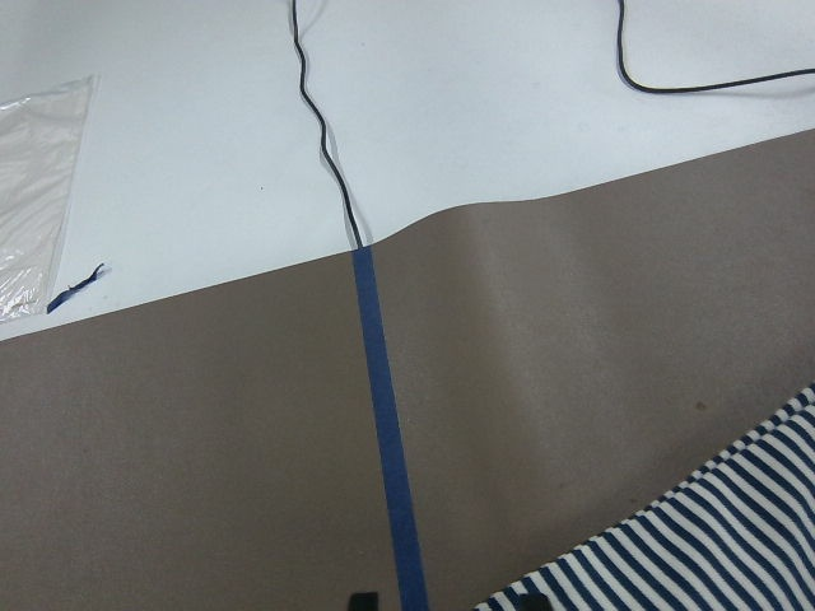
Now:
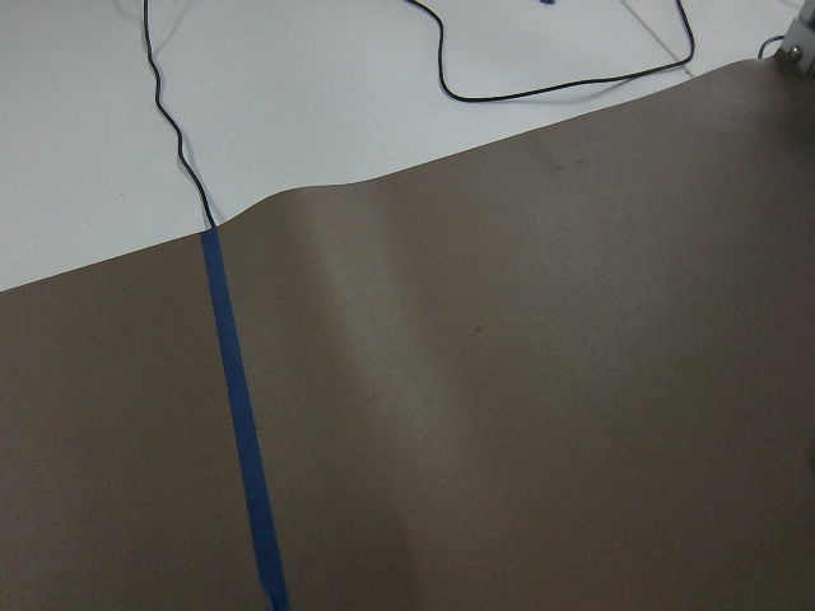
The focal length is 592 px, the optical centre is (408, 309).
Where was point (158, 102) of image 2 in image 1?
[302, 88]
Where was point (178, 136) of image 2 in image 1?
[322, 127]
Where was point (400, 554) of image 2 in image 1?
out of view
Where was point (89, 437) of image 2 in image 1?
[223, 485]
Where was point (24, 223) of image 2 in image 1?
[166, 213]
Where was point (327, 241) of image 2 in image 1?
[501, 271]
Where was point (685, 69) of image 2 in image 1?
out of view
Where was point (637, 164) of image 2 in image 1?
out of view
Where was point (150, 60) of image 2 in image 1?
[296, 42]
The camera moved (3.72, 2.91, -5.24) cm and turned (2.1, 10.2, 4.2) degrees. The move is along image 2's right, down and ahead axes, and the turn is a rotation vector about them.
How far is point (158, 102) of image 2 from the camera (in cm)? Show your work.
Same point in image 1: (302, 88)
Lens distortion: small
Without the rotation = (302, 88) rotated by (-2.1, -10.2, -4.2) degrees = (175, 114)
Parallax in x = 175 - 158 = 17 px
Pixels from centre = 175 - 408 = -233 px
Depth = (focal length * move right - pixels from centre * move ahead) / parallax = (592 * 3.72 - (-233) * (-5.24)) / 17 = (2202.24 - 1220.92) / 17 = 981.32 / 17 = 57.7 cm
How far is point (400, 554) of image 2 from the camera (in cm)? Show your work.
Same point in image 1: out of view, so can't triangulate
Depth by eye ~ 24.2 cm
